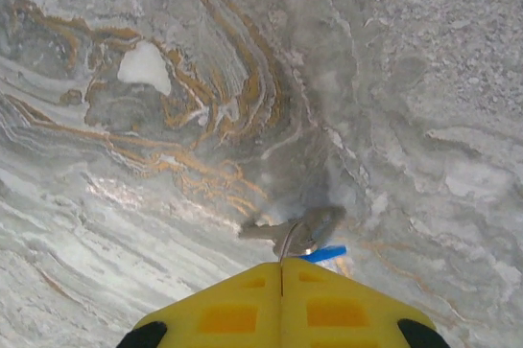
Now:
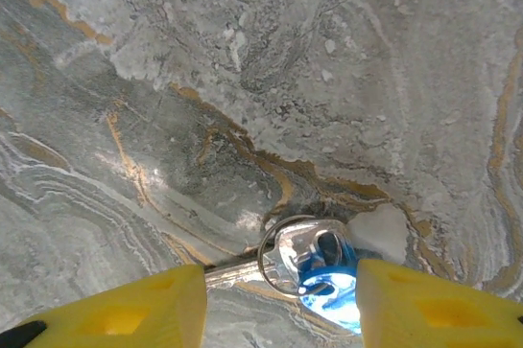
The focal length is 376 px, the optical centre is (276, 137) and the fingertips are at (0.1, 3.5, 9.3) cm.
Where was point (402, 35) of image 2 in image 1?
out of view
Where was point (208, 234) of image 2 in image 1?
[34, 89]
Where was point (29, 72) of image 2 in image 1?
out of view
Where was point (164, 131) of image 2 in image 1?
out of view
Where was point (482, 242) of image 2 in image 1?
[220, 60]
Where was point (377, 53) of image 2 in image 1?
out of view
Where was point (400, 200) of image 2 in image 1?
[150, 37]
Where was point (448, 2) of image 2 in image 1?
out of view
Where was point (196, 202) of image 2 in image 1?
[20, 65]
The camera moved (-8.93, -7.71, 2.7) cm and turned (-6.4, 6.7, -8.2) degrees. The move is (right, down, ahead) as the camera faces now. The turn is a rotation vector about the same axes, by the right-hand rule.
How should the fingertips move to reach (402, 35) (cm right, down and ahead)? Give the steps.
In image 1: out of view, so can't triangulate
Depth ≈ 8.6 cm
Right of the camera = (x - centre x) * depth / focal length = (402 - 276) * 8.6 / 376 = 2.9 cm
Down from the camera = (y - centre y) * depth / focal length = (35 - 137) * 8.6 / 376 = -2.3 cm
Offset = (right, down, depth) - fingertips = (2.9, -2.3, 8.6) - (0.1, 3.5, 9.3) = (2.8, -5.8, -0.7) cm
If I closed now, would that point be between the fingertips? no
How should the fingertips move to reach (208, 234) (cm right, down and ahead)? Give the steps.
In image 1: (34, 89)
Lens distortion: small
Corrected for the turn = (34, 89) rotated by (6.4, -6.7, 8.2) degrees = (-28, -3)
Shift in y = -3 - 234 = -237 px
Pixels from centre = -3 - 137 = -140 px
Depth = (focal length * move down - pixels from centre * move ahead) / shift = (376 * (-7.71) - (-140) * 2.7) / (-237) = (-2898.96 - (-378)) / (-237) = -2520.96 / (-237) = 10.6 cm
Right of the camera = (x - centre x) * depth / focal length = (208 - 276) * 10.6 / 376 = -1.9 cm
Down from the camera = (y - centre y) * depth / focal length = (234 - 137) * 10.6 / 376 = 2.7 cm
Offset = (right, down, depth) - fingertips = (-1.9, 2.7, 10.6) - (0.1, 3.5, 9.3) = (-2.0, -0.8, 1.3) cm
If I closed now, would that point be between the fingertips? maybe
